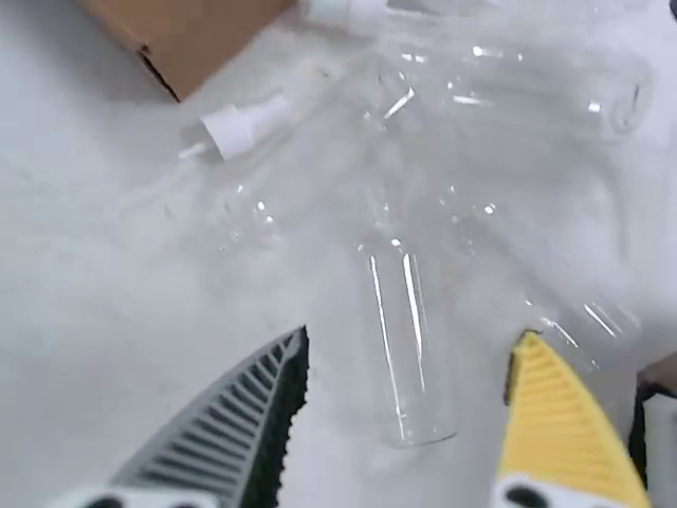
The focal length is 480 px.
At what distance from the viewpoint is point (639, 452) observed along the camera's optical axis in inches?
9.09

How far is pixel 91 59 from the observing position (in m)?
0.247

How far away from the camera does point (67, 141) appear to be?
0.241 m

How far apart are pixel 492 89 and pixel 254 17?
127 millimetres

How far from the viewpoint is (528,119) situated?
0.251 meters

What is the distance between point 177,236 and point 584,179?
21.0 cm

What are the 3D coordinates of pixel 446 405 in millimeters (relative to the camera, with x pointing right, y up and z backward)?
(52, -73, -233)

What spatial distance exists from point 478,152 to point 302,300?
0.388 ft

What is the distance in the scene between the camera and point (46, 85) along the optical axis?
24.4 centimetres

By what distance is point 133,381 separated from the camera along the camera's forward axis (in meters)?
0.228

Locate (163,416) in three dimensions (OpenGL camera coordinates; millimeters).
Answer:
(-84, -77, -227)

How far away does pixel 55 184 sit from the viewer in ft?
0.780

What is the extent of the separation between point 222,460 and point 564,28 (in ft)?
0.901

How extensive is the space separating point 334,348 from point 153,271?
0.316 feet

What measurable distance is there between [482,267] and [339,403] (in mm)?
98

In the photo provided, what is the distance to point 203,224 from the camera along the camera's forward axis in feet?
0.779

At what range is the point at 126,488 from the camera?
0.255ft

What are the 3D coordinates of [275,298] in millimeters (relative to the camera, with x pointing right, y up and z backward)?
(-32, -22, -235)
